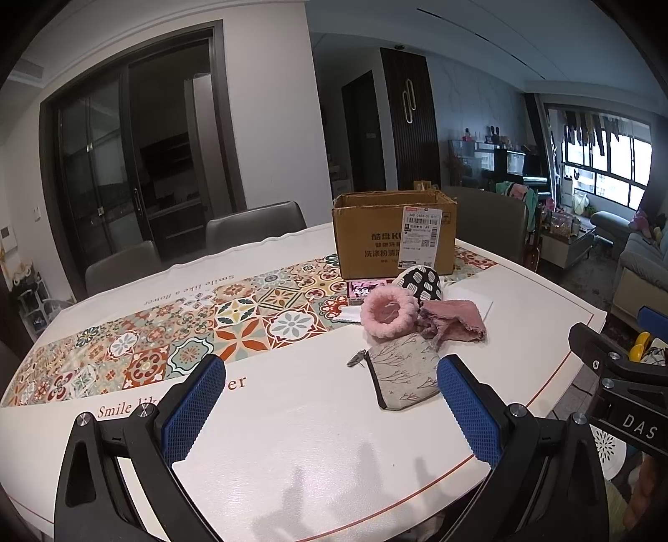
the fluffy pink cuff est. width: 7.4 centimetres
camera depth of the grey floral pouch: 28.4 centimetres
